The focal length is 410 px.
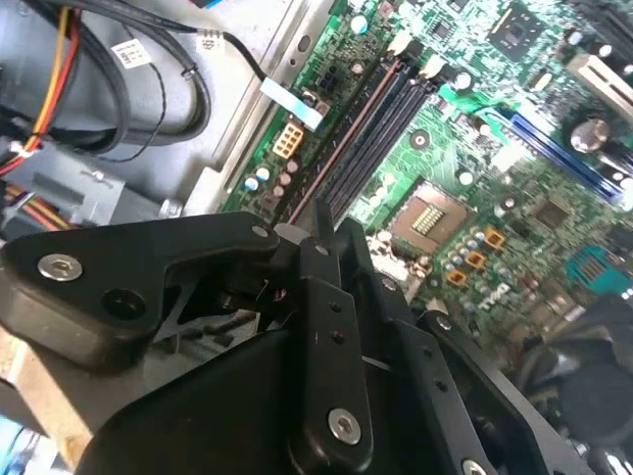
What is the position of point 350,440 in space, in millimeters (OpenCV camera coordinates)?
(5, 30, 60)

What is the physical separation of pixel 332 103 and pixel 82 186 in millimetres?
141

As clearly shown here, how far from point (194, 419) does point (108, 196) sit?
185 millimetres

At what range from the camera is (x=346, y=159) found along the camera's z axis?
0.791 ft

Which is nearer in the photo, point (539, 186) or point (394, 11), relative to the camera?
point (394, 11)

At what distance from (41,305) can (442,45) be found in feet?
0.722

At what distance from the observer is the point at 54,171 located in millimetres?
206

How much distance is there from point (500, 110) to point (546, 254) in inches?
4.42

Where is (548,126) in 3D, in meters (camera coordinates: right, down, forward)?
(0.136, -0.065, 0.235)

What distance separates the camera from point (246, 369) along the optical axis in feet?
0.243

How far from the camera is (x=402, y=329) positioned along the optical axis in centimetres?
9.4

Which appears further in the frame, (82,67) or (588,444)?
(82,67)

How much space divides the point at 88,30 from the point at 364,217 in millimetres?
183

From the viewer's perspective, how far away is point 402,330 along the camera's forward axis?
94 mm

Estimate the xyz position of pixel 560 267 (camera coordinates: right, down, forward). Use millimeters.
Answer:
(173, 21, 284)

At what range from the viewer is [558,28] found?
0.210 meters

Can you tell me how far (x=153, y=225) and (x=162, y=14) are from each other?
0.578 feet

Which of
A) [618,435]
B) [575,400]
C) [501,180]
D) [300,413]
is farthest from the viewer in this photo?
[501,180]

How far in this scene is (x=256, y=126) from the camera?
0.246 m

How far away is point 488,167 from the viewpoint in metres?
0.248

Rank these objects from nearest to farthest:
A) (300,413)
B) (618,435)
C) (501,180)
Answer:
(300,413) < (618,435) < (501,180)

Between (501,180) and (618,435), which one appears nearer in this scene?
(618,435)

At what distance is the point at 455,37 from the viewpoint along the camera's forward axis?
0.699 feet
